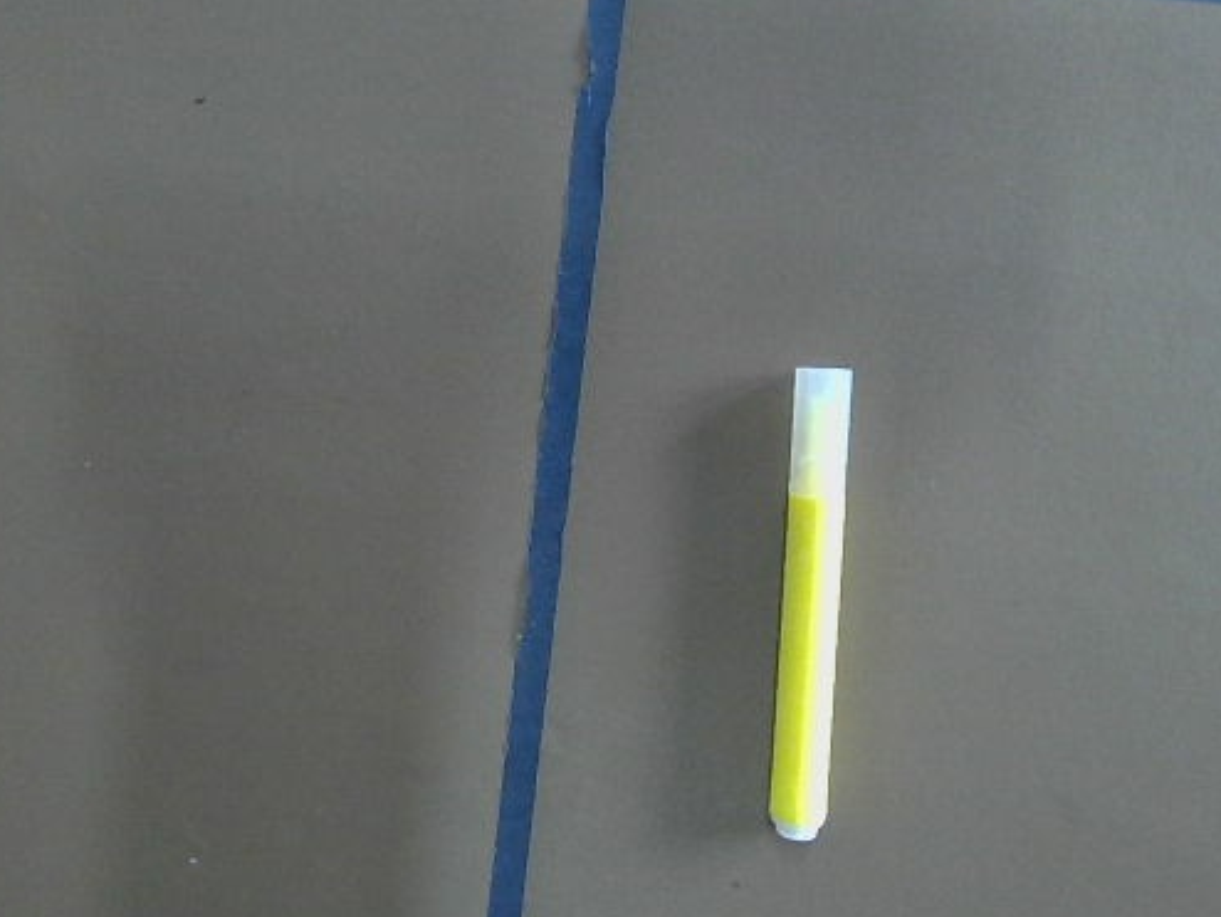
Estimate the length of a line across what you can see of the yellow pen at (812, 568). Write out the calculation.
True size ≈ 13.2 cm
Opposite edges: (796, 839), (824, 368)
Apparent size = √((824 − 796)² + (839 − 368)²) = 472 px
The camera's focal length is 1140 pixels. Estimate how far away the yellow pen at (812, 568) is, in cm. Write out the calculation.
Depth = focal length × true size ÷ apparent size = 1140 × 13.2 ÷ 472 = 31.9 cm
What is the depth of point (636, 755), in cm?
33.0
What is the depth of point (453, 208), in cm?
31.7
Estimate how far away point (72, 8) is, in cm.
31.4
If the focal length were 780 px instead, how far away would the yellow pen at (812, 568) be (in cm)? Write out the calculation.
Depth = focal length × true size ÷ apparent size = 780 × 13.2 ÷ 472 = 21.8 cm
